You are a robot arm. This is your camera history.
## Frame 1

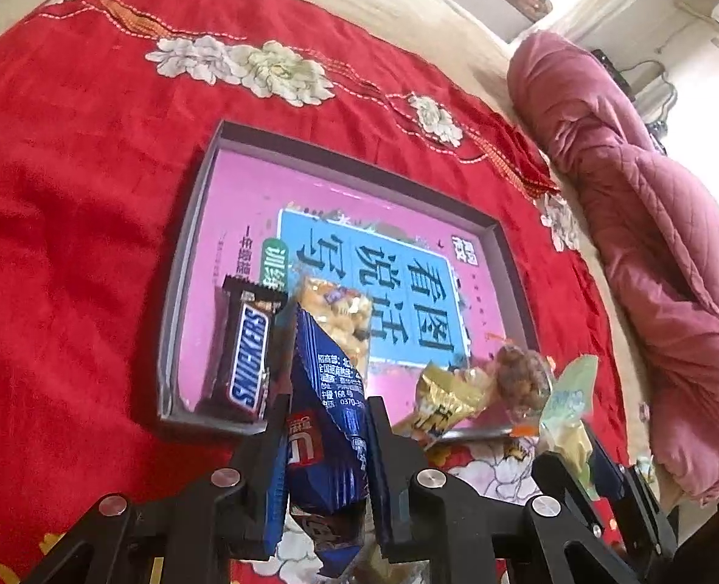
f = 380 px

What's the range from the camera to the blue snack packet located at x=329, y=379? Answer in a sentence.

Looking through the camera, the blue snack packet located at x=329, y=379 is about 4.1 in away.

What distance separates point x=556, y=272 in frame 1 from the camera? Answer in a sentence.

Judging by eye, point x=556, y=272 in frame 1 is 18.8 in from the camera.

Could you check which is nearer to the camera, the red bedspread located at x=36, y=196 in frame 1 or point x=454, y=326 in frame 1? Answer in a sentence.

Of the two, the red bedspread located at x=36, y=196 in frame 1 and point x=454, y=326 in frame 1, the one nearest the camera is the red bedspread located at x=36, y=196 in frame 1.

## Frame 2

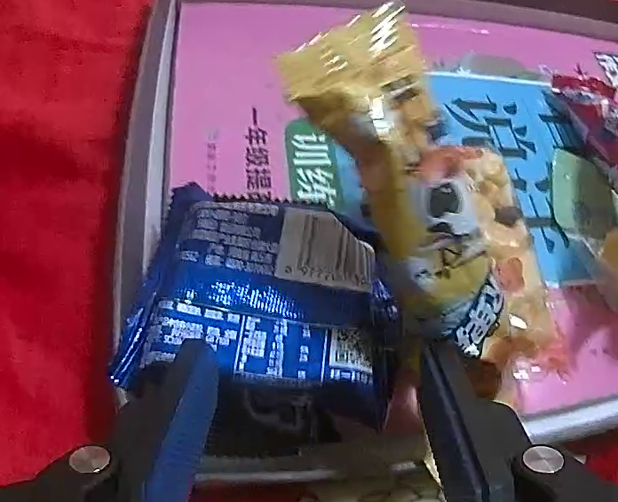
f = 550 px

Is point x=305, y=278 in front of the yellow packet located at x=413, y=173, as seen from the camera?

No.

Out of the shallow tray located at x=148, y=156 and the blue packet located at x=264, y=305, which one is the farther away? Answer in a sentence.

Looking at the shallow tray located at x=148, y=156 and the blue packet located at x=264, y=305, the one further back is the shallow tray.

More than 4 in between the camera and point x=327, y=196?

Yes.

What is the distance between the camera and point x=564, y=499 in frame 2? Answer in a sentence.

Point x=564, y=499 in frame 2 has a depth from the camera of 2.6 in.

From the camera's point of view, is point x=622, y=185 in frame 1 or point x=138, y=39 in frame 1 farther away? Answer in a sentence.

Of point x=138, y=39 in frame 1 and point x=622, y=185 in frame 1, the one farther from the camera is point x=622, y=185 in frame 1.

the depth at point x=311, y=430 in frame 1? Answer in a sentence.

Looking through the camera, point x=311, y=430 in frame 1 is about 3.7 in away.

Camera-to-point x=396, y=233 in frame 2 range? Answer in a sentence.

Point x=396, y=233 in frame 2 has a depth from the camera of 4.6 in.

